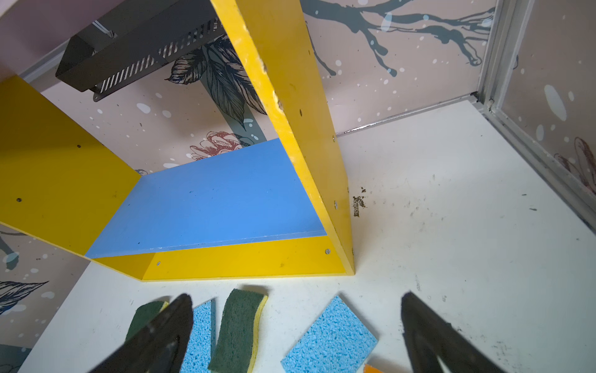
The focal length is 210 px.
Prompt: What distance is the blue sponge located at 338,342 from the robot's fingertips? (in centimetres)
Response: 25.4 centimeters.

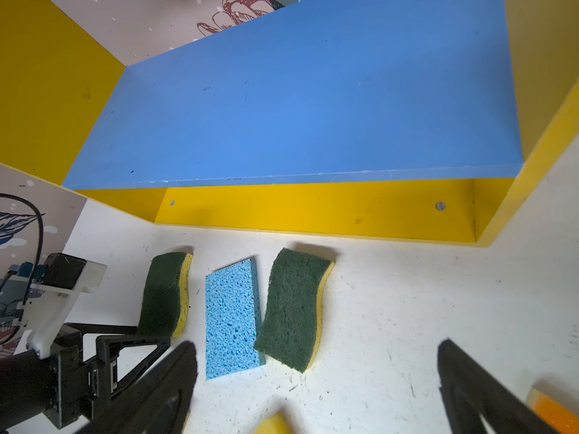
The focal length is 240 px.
Prompt: What distance is the blue sponge located at 232,308 from the robot's fingertips? (in centimetres)
Response: 24.7 centimeters.

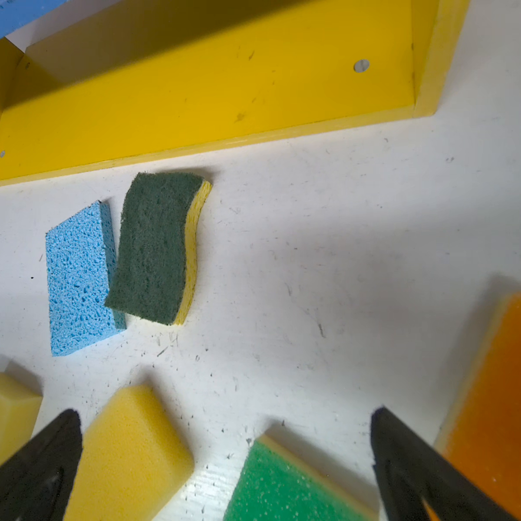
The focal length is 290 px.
Prompt: What distance is the yellow sponge located at 0,406 from the robot's fingertips? (in centimetres)
Response: 26.3 centimeters.

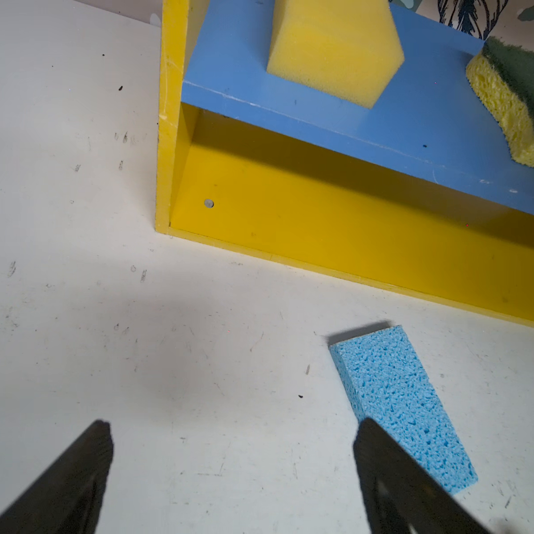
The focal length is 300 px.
Prompt: What distance is the blue sponge located at 391,394 from the robot's fingertips? (in centimetres)
Response: 20.7 centimeters.

